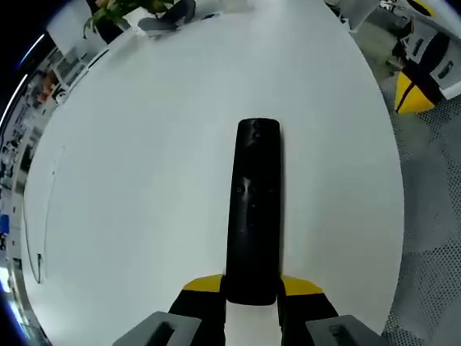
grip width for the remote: 36 mm.
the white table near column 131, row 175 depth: 153 mm.
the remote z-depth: 116 mm.
